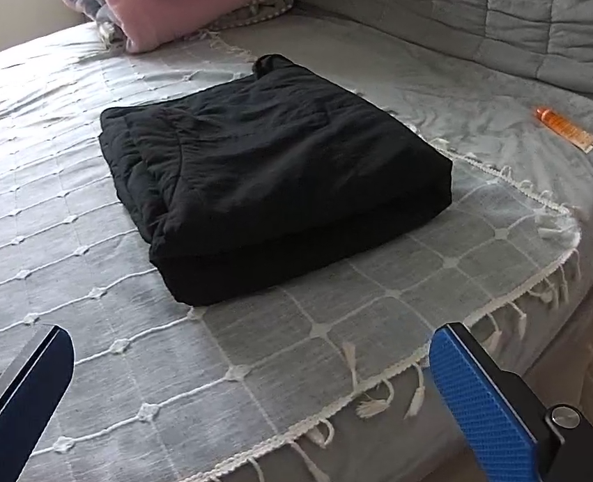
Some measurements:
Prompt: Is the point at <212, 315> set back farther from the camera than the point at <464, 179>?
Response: No.

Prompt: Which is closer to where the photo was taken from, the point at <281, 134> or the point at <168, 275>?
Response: point at <168, 275>

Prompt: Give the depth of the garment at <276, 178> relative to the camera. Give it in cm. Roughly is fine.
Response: 38

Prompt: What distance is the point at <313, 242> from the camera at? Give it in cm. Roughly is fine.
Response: 38

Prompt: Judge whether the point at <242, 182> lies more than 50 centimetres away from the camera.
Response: No.

